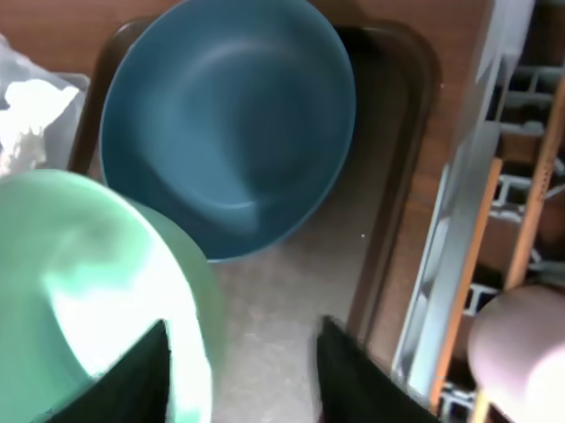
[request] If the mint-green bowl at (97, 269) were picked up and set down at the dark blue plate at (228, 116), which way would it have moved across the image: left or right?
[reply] right
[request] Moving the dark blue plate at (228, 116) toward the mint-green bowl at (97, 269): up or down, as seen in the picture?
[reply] down
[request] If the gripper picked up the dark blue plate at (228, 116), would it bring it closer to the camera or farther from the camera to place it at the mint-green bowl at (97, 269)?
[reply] closer
